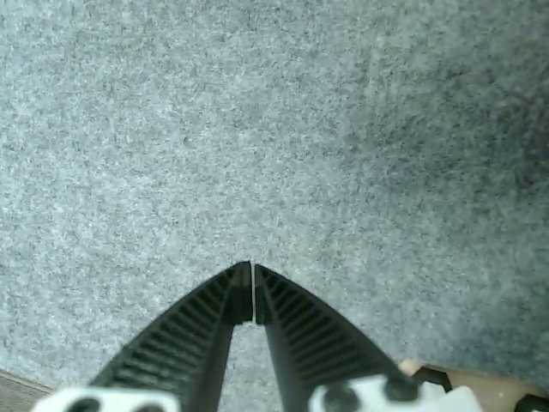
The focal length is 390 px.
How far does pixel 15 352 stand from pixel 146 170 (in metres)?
0.17

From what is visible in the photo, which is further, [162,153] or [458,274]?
[162,153]

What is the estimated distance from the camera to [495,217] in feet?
0.65

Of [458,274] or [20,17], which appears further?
[20,17]

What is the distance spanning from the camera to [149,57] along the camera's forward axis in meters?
0.22

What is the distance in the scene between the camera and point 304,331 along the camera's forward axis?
3.83 inches

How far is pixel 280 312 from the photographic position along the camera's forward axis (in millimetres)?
106

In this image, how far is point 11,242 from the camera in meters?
0.26

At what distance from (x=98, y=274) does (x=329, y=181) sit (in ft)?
0.52

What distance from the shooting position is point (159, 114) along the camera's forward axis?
22.7 centimetres

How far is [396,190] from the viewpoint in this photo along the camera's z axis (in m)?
0.20

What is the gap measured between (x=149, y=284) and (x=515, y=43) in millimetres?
239

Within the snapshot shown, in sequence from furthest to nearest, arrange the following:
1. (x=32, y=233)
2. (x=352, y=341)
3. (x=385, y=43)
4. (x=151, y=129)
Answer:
(x=32, y=233) > (x=151, y=129) > (x=385, y=43) > (x=352, y=341)

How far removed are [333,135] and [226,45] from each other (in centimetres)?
7.7

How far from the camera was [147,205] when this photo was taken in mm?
237

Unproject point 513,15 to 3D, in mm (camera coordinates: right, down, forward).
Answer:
(114, -91, 183)

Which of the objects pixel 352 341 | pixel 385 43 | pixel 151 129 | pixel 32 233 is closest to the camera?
pixel 352 341

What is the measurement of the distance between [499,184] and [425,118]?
4.9 cm

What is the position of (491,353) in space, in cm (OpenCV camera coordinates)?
(11.5, 7.7, 20.6)

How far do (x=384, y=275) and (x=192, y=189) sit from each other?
0.394ft

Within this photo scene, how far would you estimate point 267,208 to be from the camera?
222 mm

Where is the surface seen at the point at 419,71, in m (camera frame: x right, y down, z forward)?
(0.074, -0.068, 0.195)

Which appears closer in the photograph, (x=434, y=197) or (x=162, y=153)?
(x=434, y=197)
